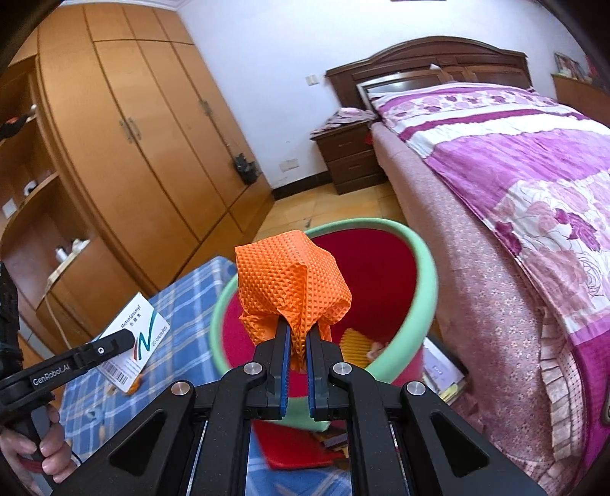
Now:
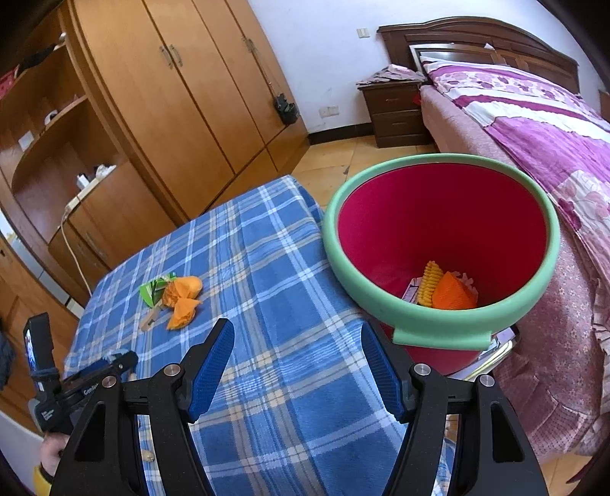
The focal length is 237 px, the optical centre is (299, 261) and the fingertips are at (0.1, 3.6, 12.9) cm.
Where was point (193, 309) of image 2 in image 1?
[138, 380]
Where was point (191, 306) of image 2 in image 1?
[137, 379]
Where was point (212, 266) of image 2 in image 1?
[153, 346]
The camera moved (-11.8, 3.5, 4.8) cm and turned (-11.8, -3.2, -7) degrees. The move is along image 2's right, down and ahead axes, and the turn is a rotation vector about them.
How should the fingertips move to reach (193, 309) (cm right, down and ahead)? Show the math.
In image 1: (138, 380)
Lens distortion: too large to triangulate
Estimated depth ~ 24.1 cm
Right of the camera ~ -11.9 cm
Down from the camera ~ 5.3 cm
From the fingertips = (right, down, depth) - fingertips = (-11.9, 5.3, 24.1) - (0.1, 3.6, 12.9) = (-12.0, 1.7, 11.2) cm
Between the fingers? no
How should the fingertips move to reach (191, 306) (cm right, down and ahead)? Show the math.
In image 1: (137, 379)
Lens distortion: too large to triangulate
Estimated depth ~ 24.2 cm
Right of the camera ~ -12.2 cm
Down from the camera ~ 5.1 cm
From the fingertips = (right, down, depth) - fingertips = (-12.2, 5.1, 24.2) - (0.1, 3.6, 12.9) = (-12.3, 1.5, 11.3) cm
Between the fingers? no
